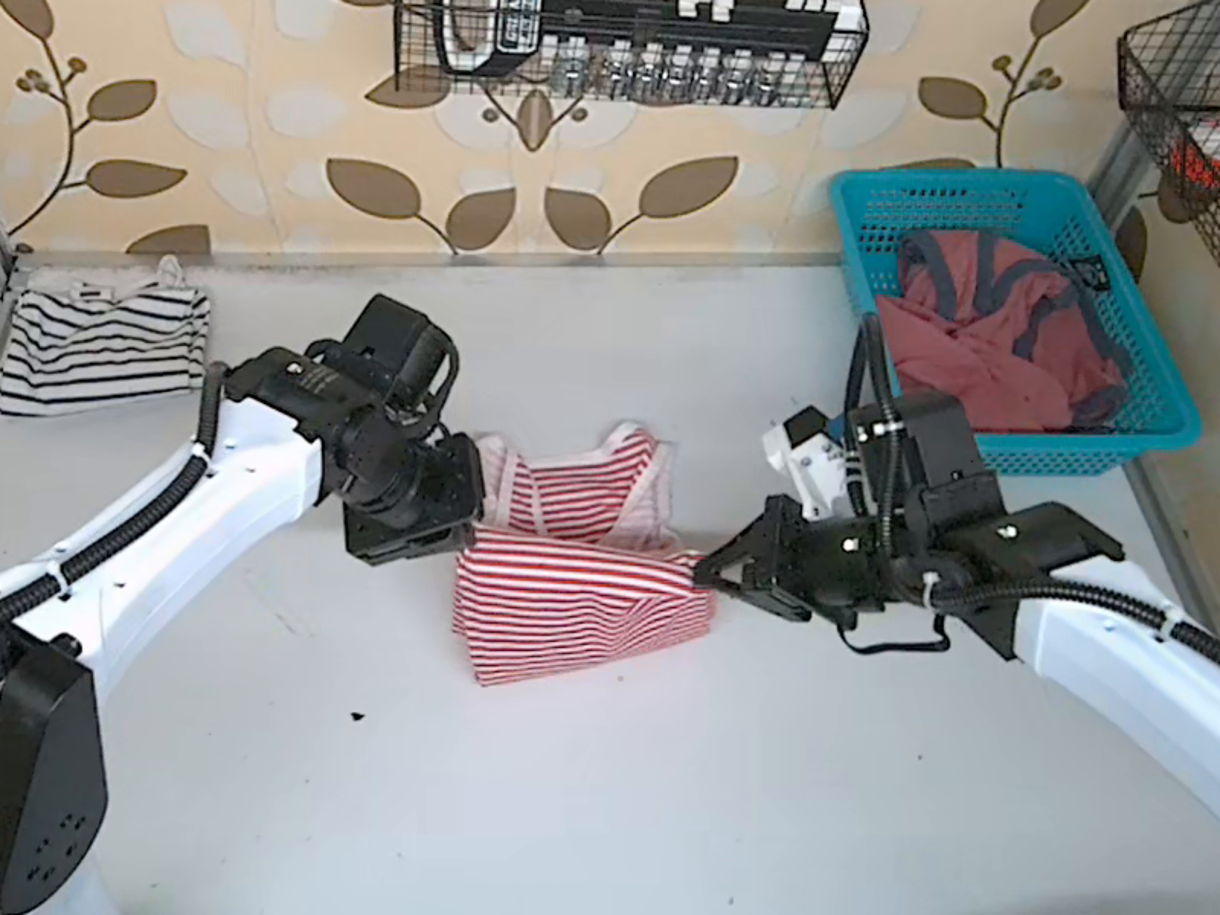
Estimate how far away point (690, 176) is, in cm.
118.0
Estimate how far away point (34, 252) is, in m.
1.272
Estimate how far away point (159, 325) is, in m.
1.141
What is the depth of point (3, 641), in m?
0.478
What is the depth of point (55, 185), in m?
1.200
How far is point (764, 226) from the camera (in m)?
1.228
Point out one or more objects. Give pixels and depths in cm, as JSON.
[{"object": "black white striped tank top", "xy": [81, 343], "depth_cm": 112.2}, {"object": "black vial rack", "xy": [656, 29], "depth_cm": 84.9}]
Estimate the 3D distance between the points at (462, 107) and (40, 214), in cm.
48.3
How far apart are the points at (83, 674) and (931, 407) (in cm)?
48.7
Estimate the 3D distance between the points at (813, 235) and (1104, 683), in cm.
75.3
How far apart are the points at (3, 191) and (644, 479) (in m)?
0.741
